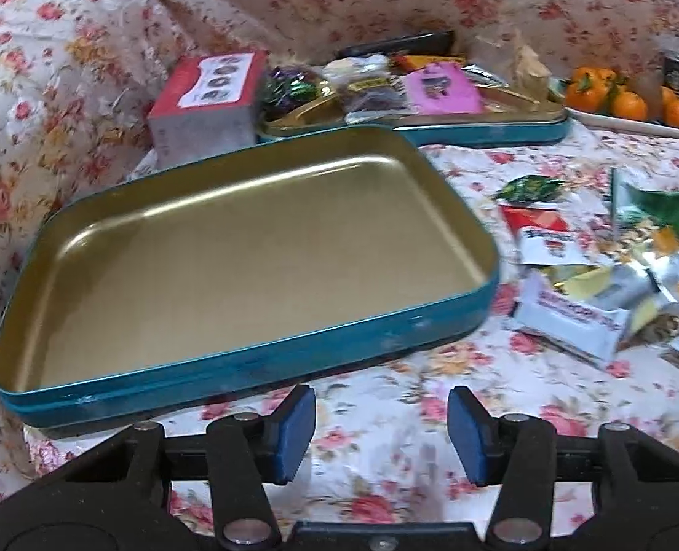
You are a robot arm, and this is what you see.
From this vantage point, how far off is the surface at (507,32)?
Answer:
Around 48.3 centimeters.
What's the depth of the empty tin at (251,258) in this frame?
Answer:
Around 30.9 centimeters.
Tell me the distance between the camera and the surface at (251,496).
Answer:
Around 6.9 centimeters.
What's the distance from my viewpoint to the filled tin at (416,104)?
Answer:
Around 39.4 centimeters.
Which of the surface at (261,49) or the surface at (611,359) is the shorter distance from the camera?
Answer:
The surface at (611,359).
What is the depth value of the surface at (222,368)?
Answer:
Around 20.8 centimeters.
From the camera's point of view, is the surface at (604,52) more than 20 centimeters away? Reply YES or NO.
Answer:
YES.
